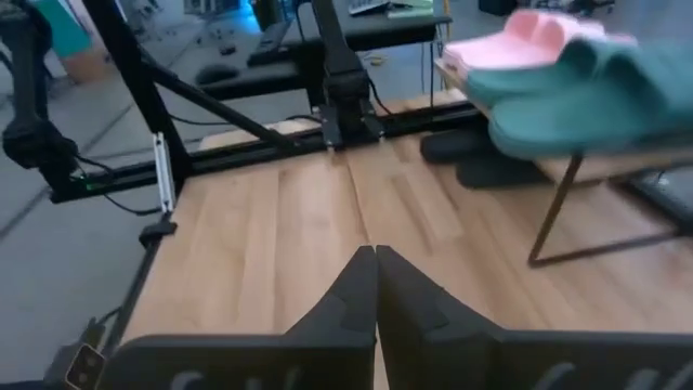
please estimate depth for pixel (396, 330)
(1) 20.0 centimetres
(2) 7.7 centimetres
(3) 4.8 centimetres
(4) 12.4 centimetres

2

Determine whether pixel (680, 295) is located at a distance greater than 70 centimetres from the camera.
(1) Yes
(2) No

2

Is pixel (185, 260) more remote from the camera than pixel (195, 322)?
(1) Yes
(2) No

1

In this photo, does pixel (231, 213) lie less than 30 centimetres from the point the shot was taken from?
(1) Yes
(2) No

2

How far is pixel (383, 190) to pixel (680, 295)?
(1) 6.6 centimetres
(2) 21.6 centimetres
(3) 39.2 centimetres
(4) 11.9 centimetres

3

